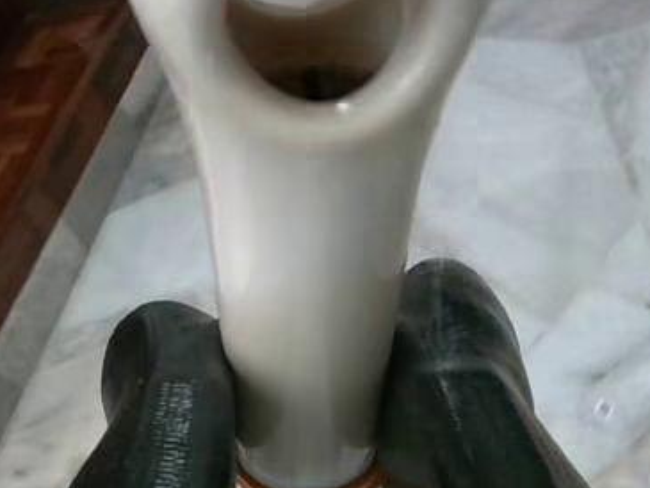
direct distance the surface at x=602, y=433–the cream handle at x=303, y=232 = 84.7 centimetres
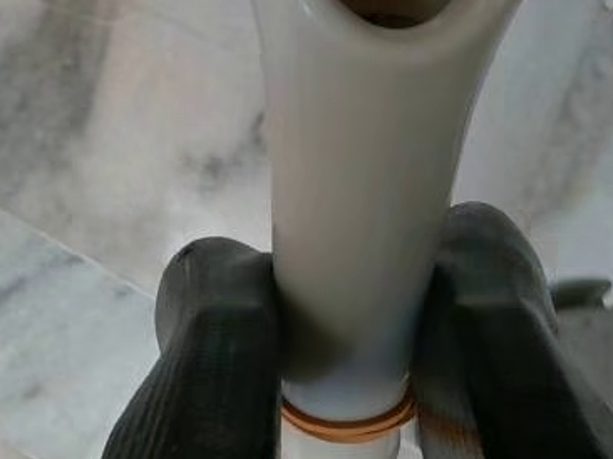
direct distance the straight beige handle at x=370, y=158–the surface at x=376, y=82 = 0.8 centimetres
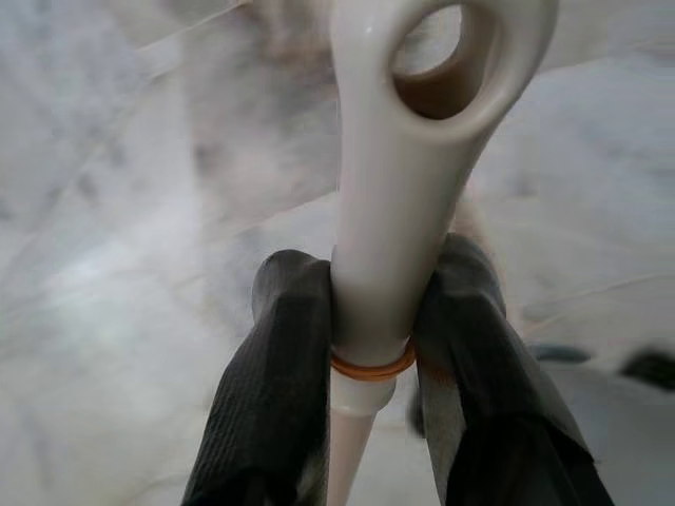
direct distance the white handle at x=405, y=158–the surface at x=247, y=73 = 66.1 centimetres
